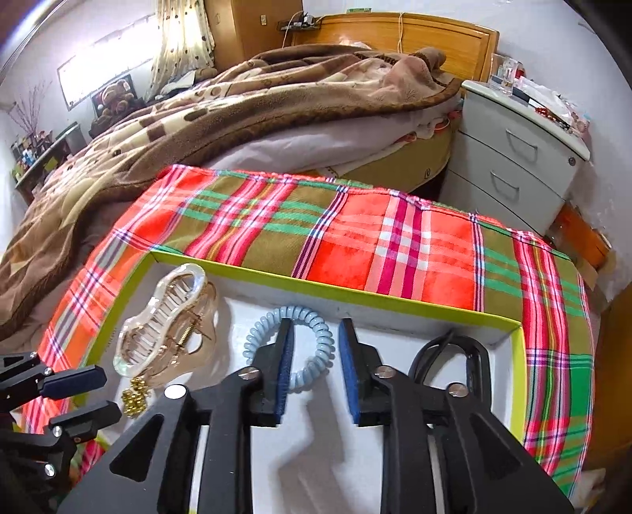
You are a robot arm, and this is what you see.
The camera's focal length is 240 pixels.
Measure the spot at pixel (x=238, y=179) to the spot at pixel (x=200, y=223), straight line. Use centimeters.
7.4 centimeters
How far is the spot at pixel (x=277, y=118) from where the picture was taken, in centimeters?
38.1 centimeters
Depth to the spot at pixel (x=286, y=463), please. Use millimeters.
103 millimeters
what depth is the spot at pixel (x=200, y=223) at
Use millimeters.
224 millimeters
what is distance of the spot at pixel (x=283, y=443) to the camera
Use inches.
4.4 inches
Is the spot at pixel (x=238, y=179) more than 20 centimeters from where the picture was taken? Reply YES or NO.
YES
